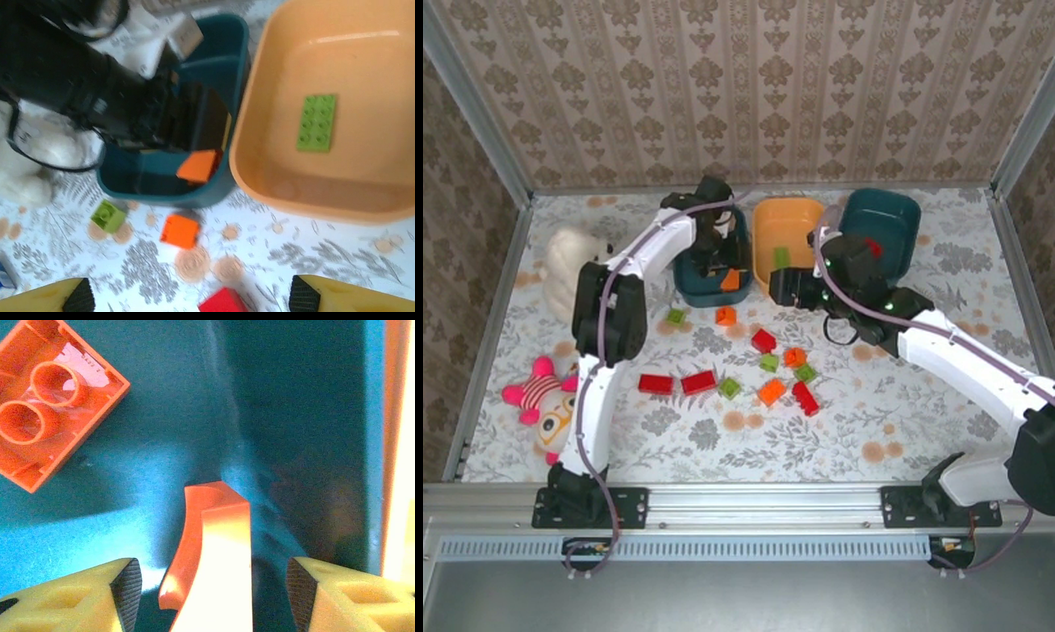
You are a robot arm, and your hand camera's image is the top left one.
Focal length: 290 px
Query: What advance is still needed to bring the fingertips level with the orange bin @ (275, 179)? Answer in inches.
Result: 8.2 in.
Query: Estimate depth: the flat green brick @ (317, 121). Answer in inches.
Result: 11.9 in.
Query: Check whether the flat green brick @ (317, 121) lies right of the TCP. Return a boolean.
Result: True
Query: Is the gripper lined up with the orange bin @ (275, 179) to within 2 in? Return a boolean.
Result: False
